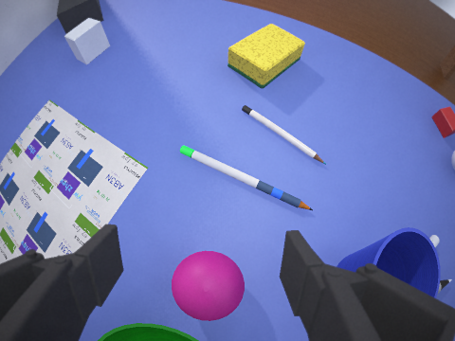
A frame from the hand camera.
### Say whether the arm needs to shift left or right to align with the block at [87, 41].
left

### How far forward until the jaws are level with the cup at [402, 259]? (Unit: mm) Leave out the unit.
44

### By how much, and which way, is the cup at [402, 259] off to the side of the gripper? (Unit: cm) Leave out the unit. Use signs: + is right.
+17.2

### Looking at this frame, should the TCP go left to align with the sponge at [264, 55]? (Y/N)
N

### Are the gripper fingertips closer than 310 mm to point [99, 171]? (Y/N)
Y

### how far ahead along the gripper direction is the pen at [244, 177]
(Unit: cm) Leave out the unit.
12.5

